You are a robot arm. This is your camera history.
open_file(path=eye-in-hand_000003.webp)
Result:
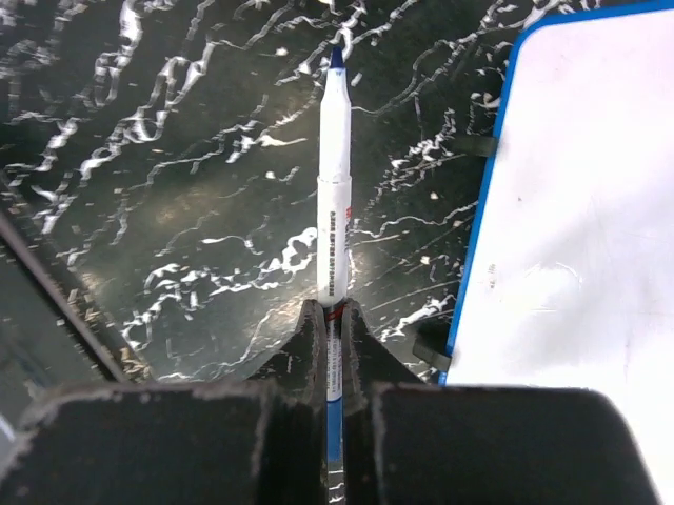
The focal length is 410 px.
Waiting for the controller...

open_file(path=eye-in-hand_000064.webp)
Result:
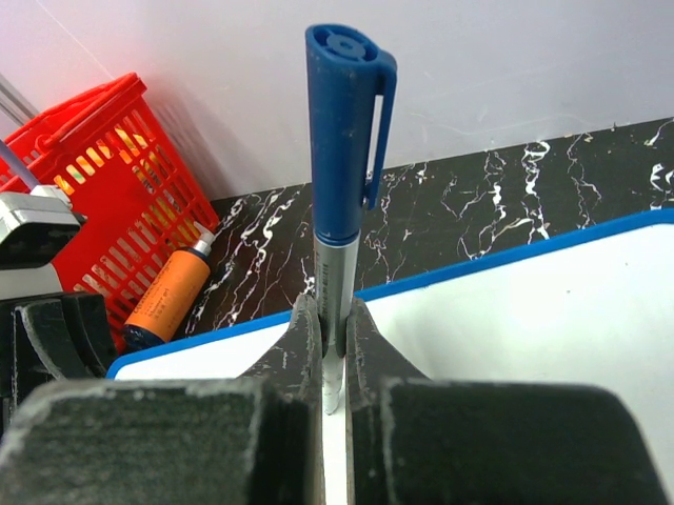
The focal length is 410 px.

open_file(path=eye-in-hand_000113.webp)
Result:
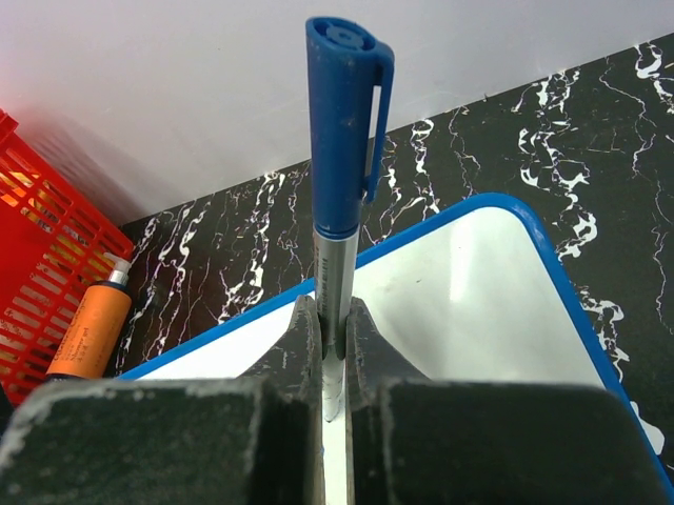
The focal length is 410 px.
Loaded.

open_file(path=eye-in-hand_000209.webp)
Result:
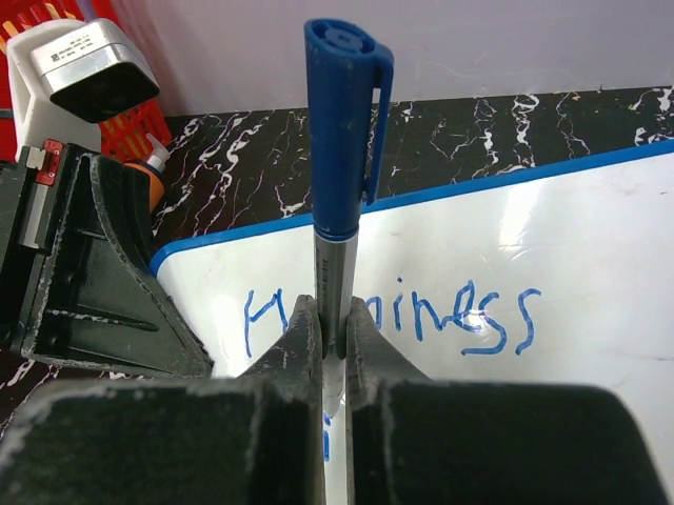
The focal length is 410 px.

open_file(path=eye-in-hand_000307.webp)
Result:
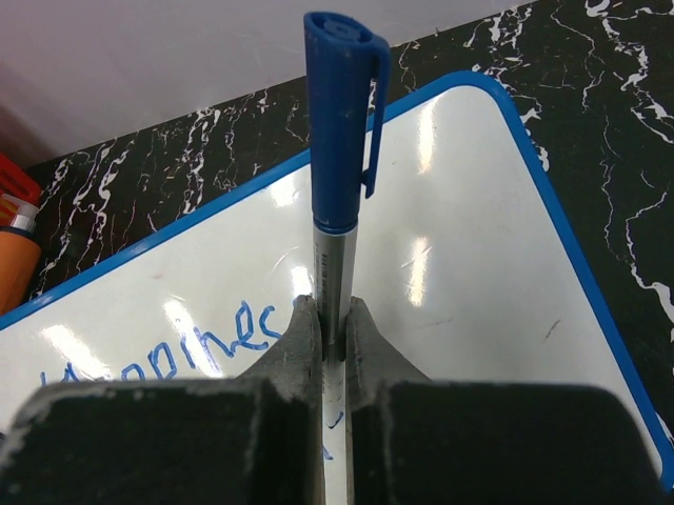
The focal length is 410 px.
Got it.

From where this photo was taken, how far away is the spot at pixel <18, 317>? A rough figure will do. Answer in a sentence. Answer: The camera is separated from the spot at pixel <18, 317> by 8 in.
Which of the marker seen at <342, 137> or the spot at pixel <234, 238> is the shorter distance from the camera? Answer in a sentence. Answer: In this photo, of the marker seen at <342, 137> and the spot at pixel <234, 238>, the one closer to the camera is the marker seen at <342, 137>.
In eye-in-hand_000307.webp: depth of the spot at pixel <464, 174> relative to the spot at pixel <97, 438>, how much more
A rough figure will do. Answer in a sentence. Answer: The distance from the camera to the spot at pixel <464, 174> exceeds that to the spot at pixel <97, 438> by 5 in.
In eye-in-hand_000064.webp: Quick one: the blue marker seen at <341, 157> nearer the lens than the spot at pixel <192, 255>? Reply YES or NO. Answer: YES
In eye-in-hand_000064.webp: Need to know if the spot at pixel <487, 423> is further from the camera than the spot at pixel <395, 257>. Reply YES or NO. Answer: NO
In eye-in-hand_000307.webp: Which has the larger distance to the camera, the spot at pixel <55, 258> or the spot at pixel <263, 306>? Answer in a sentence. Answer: Measured from the camera, the farther of the spot at pixel <55, 258> and the spot at pixel <263, 306> is the spot at pixel <55, 258>.
